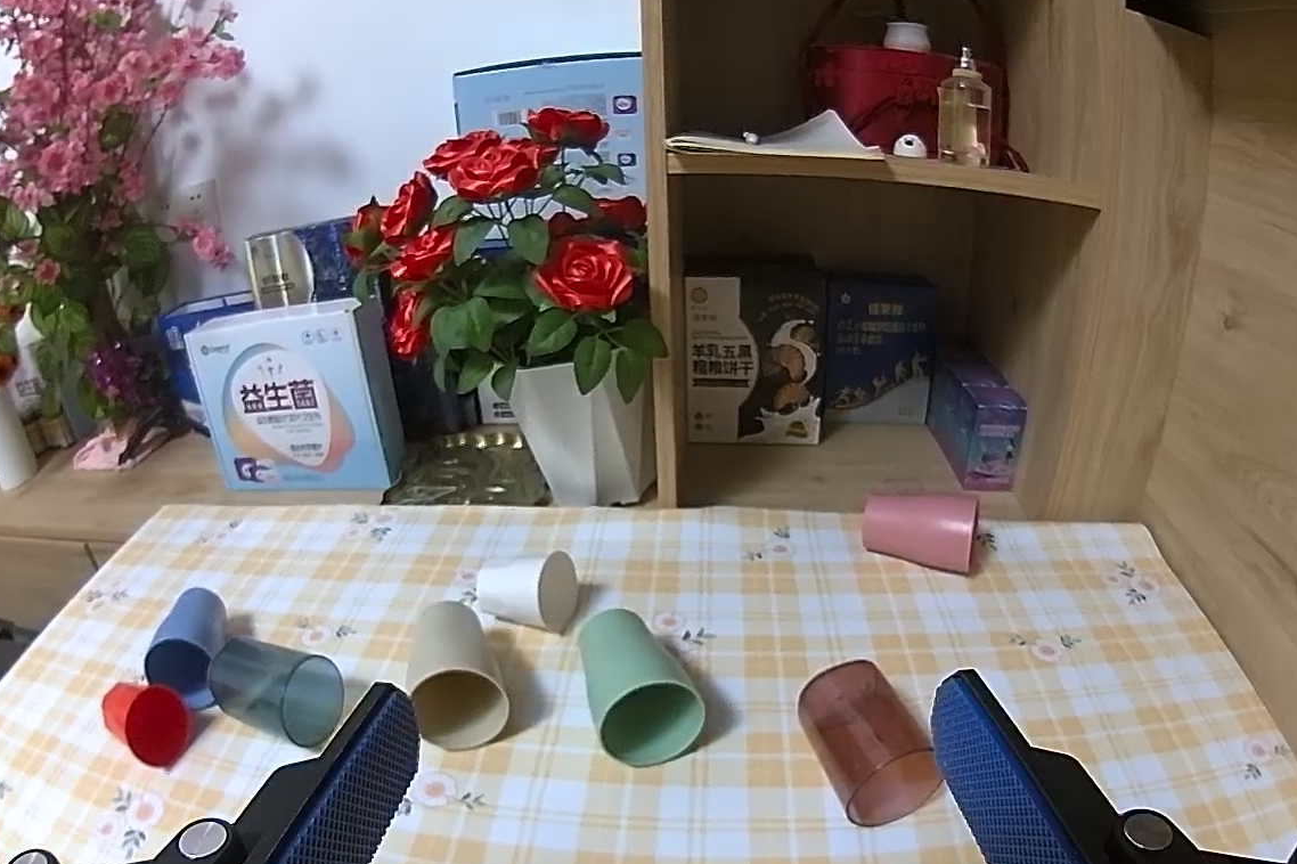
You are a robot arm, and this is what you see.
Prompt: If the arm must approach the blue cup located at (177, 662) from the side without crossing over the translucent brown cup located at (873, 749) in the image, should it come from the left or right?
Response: left

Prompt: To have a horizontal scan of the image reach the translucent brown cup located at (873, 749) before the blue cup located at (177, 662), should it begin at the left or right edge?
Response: right

